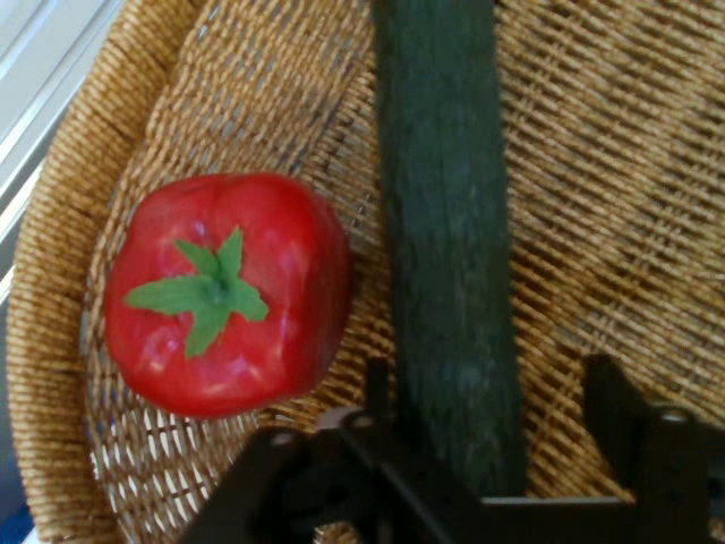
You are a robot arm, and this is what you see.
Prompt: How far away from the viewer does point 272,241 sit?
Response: around 190 millimetres

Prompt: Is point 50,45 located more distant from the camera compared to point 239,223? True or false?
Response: true

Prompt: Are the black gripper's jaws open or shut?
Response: The gripper's jaws are open.

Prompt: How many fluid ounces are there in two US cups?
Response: There are 16 US fluid ounces in two US cups.

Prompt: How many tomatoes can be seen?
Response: There is one tomato.

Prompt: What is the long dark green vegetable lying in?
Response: It is lying in a woven wicker basket.

